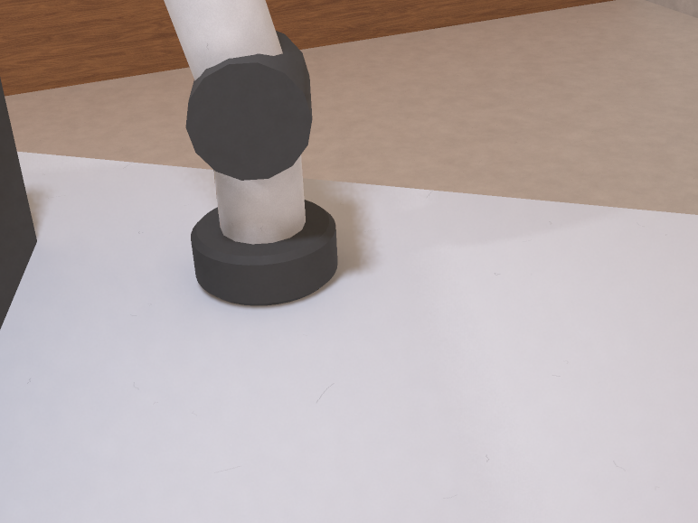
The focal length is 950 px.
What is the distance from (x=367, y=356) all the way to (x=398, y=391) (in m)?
0.04

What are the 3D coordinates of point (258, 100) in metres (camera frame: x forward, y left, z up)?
(0.526, 0.050, 0.089)

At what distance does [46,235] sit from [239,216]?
0.600ft

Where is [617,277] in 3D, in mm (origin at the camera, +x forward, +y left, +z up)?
(599, -169, -10)

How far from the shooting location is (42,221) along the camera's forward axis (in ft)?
2.30

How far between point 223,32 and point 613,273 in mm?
284

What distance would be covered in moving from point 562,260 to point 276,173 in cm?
20.1

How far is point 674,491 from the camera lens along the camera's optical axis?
43.2cm

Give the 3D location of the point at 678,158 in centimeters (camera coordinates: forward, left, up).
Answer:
(275.2, -95.3, 29.8)

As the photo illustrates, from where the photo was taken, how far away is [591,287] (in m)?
0.59

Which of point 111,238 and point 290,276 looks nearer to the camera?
point 290,276

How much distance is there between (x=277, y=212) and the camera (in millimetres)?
575

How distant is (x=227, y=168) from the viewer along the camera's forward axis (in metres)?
0.55

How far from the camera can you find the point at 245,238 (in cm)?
58.2

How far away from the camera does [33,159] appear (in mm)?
805

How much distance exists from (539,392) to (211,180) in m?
0.35

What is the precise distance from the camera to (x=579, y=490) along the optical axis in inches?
17.13

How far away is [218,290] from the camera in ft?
1.92

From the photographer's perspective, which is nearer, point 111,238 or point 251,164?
point 251,164

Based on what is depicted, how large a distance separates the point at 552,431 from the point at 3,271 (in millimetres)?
344
